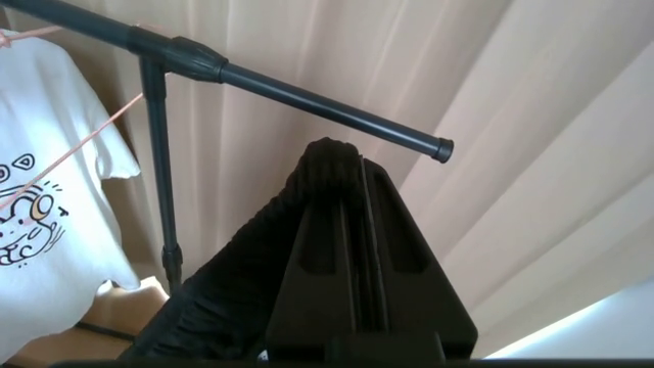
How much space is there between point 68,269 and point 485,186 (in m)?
0.96

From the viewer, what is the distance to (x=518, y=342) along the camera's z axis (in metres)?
1.04

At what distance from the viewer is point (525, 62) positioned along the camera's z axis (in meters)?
0.47

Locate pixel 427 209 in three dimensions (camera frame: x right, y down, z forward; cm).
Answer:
(22.5, 6.2, 71.7)

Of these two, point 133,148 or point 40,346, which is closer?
point 133,148

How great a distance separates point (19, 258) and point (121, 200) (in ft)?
0.79

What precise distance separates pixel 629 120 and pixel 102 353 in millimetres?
1461

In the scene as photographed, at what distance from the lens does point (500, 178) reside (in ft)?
2.04

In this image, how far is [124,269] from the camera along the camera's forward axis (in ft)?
2.95

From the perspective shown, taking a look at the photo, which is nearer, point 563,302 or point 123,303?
point 563,302

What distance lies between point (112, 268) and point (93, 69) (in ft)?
1.77

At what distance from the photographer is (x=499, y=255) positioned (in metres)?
0.78

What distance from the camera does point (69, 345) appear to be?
1061 millimetres

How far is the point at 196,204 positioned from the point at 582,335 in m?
1.06

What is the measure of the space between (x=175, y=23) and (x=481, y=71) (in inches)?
19.36

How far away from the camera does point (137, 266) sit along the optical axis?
43.00 inches

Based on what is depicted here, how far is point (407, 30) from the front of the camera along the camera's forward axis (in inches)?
18.77

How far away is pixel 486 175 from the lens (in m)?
0.62

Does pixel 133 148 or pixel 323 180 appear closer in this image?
pixel 323 180

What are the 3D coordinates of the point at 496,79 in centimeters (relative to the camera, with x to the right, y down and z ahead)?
(25.9, -15.1, 49.6)

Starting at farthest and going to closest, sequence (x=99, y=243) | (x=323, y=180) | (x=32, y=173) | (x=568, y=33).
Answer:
1. (x=99, y=243)
2. (x=32, y=173)
3. (x=568, y=33)
4. (x=323, y=180)

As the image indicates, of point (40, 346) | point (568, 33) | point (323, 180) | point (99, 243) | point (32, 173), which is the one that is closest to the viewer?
point (323, 180)

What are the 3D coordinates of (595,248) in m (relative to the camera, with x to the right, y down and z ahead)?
(0.578, 0.147, 0.698)
